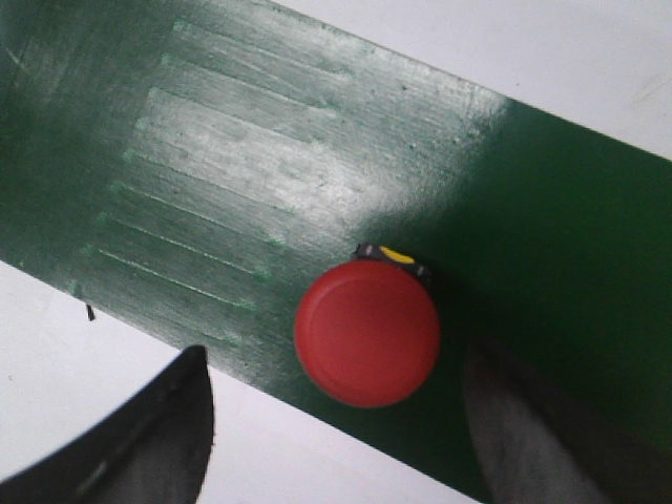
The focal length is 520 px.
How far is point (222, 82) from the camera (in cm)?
21.6
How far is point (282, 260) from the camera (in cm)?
21.3
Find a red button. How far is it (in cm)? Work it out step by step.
Position in the image: (368, 338)
Endpoints: (367, 260), (367, 406)
Apparent size = 406 - 260 = 146 px
True size ≈ 3.8 cm
Distance = focal length · true size / apparent size = 520 · 3.8 / 146 = 13.5 cm
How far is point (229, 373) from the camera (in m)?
0.217
